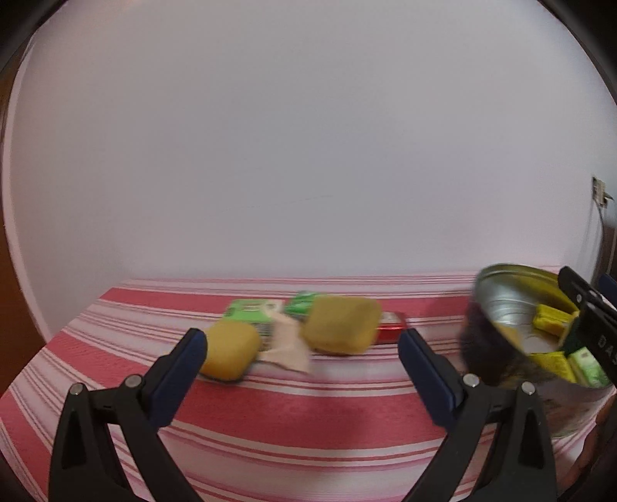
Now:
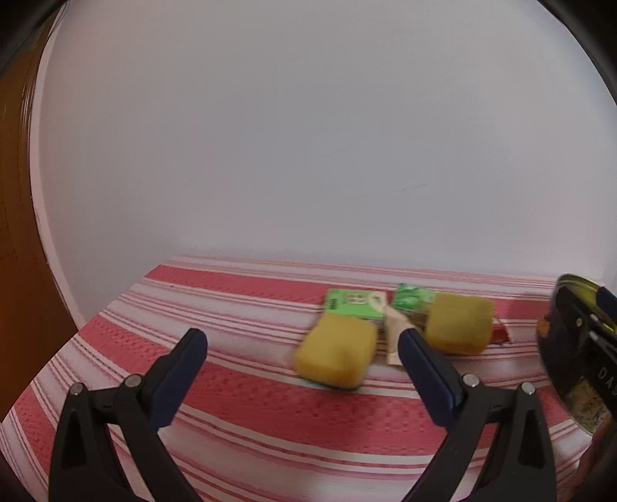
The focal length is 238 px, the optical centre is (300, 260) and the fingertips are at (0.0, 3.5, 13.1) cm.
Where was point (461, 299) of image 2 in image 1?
[340, 301]
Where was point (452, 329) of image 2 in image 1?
[330, 330]
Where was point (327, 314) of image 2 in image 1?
[221, 320]
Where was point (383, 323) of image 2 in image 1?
[271, 326]
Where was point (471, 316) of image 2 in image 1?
[351, 317]
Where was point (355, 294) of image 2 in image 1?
[252, 303]
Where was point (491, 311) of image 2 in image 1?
[376, 311]
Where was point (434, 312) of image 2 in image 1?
[312, 315]
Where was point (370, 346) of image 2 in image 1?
[252, 346]
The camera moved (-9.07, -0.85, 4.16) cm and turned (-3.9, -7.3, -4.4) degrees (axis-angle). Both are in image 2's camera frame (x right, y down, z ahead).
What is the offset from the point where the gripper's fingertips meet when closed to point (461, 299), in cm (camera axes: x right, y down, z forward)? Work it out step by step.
Same point in image 1: (340, 301)
Lens distortion: too large to triangulate
Depth: about 19.9 cm
Right of the camera: about 16.3 cm
Down from the camera: about 4.0 cm
Offset = (right, down, depth) - fingertips = (16.3, 4.0, 19.9) - (0.0, 3.5, 13.1) = (16.3, 0.5, 6.8) cm
Between the fingers? no
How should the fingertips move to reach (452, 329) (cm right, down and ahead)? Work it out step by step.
Same point in image 1: (330, 330)
Lens distortion: too large to triangulate
Depth: about 18.3 cm
Right of the camera: about 14.3 cm
Down from the camera: about 6.5 cm
Offset = (right, down, depth) - fingertips = (14.3, 6.5, 18.3) - (0.0, 3.5, 13.1) = (14.3, 3.0, 5.2) cm
Between the fingers? no
